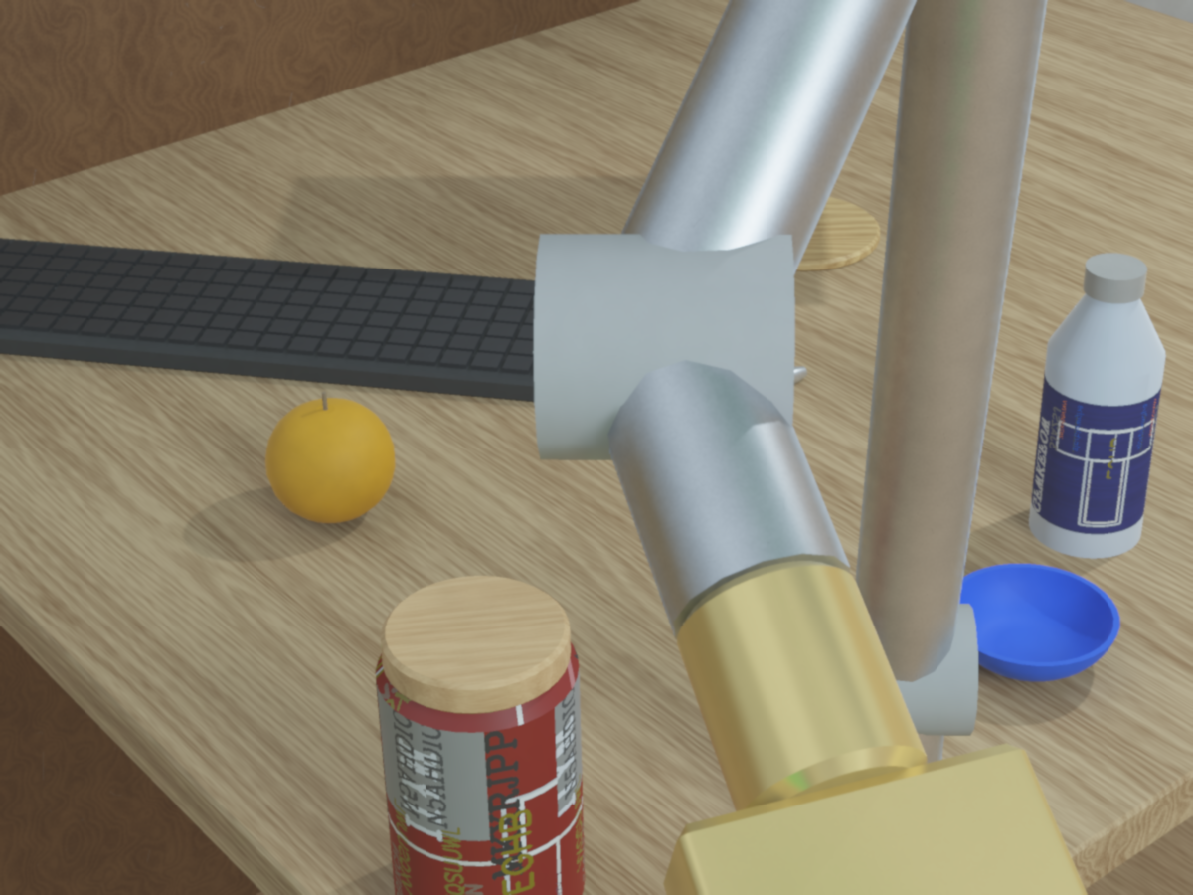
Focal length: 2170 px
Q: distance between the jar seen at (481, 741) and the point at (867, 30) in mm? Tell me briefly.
roughly 402mm

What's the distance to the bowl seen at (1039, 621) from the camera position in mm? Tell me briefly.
About 1078mm from the camera.

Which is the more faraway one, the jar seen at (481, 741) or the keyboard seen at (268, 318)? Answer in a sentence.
My answer is the keyboard.

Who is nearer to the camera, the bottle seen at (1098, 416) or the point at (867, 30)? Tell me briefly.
Closer: the point at (867, 30)

